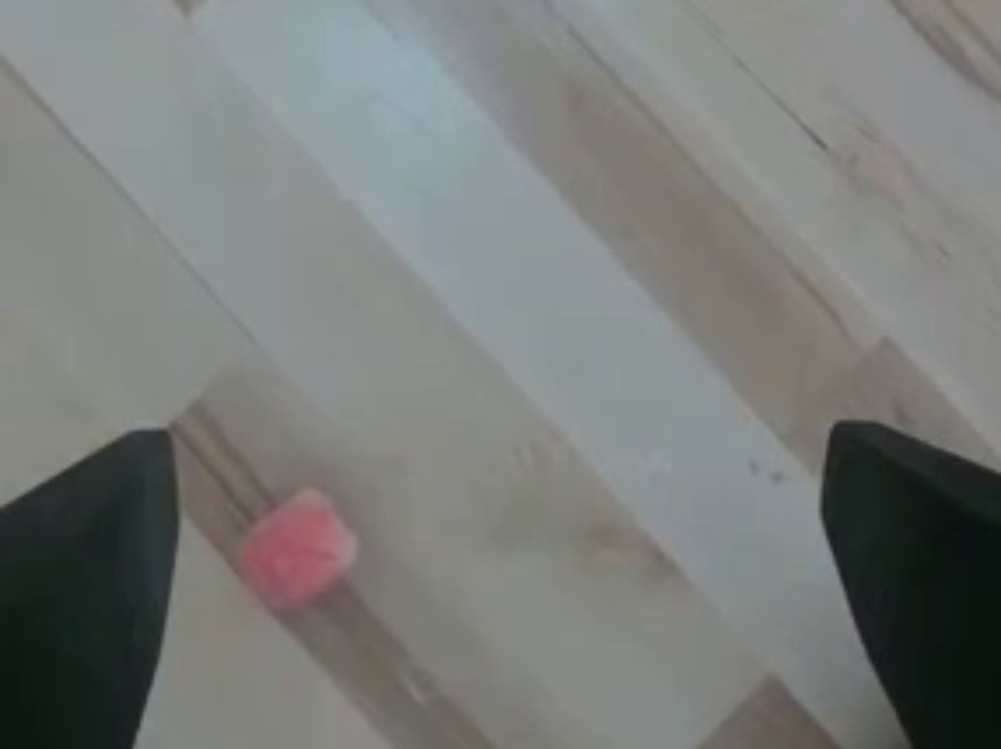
Input: Does the pink fruit near <295, 558> span more than 70 millimetres in width? Answer yes or no.
Output: no
Input: To be centred horizontally in the shot, must the pink fruit near <295, 558> move to the right or to the left?
Output: right
